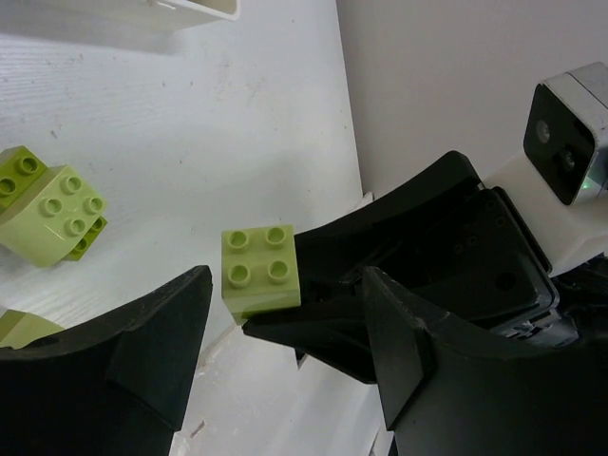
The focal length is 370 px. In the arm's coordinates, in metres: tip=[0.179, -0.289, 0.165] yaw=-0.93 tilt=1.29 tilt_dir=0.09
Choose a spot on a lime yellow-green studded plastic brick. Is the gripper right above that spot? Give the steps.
Lime yellow-green studded plastic brick: at (260, 282)
Going straight down, the gripper lands at: (283, 273)
Offset right in the image ≈ -0.002 m
Offset up in the image ≈ -0.003 m
Image right, in the arm's axes = (cos(yaw), sin(yaw)) = (cos(-0.93), sin(-0.93)) = (0.598, -0.802)
Image up, in the arm's axes = (-sin(yaw), cos(yaw)) = (0.802, 0.598)
Move = offset right * image right + offset up * image up = -0.002 * (0.598, -0.802) + (-0.003) * (0.802, 0.598) = (-0.004, 0.000) m
New position = tip + move = (0.179, -0.289) + (-0.004, 0.000) = (0.175, -0.289) m
Distance to move = sqrt((-0.004)^2 + 0.000^2) = 0.004 m
Lined up (within 0.02 m)? 0.004 < 0.02, so yes
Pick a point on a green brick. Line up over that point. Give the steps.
Green brick: at (22, 328)
Going straight down, the gripper lands at: (283, 273)
Offset right in the image ≈ -0.032 m
Offset up in the image ≈ -0.029 m
Image right, in the arm's axes = (cos(yaw), sin(yaw)) = (cos(-0.93), sin(-0.93)) = (0.598, -0.802)
Image up, in the arm's axes = (-sin(yaw), cos(yaw)) = (0.802, 0.598)
Move = offset right * image right + offset up * image up = -0.032 * (0.598, -0.802) + (-0.029) * (0.802, 0.598) = (-0.042, 0.008) m
New position = tip + move = (0.179, -0.289) + (-0.042, 0.008) = (0.137, -0.281) m
Distance to move = sqrt((-0.042)^2 + 0.008^2) = 0.043 m
Lined up to begin with (within 0.02 m)? 0.043 >= 0.02, so no
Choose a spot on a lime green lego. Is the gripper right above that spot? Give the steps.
Lime green lego: at (74, 256)
Going straight down, the gripper lands at: (283, 273)
Offset right in the image ≈ -0.003 m
Offset up in the image ≈ 0.009 m
Image right, in the arm's axes = (cos(yaw), sin(yaw)) = (cos(-0.93), sin(-0.93)) = (0.598, -0.802)
Image up, in the arm's axes = (-sin(yaw), cos(yaw)) = (0.802, 0.598)
Move = offset right * image right + offset up * image up = -0.003 * (0.598, -0.802) + 0.009 * (0.802, 0.598) = (0.005, 0.008) m
New position = tip + move = (0.179, -0.289) + (0.005, 0.008) = (0.184, -0.281) m
Distance to move = sqrt(0.005^2 + 0.008^2) = 0.009 m
Lined up (within 0.02 m)? 0.009 < 0.02, so yes
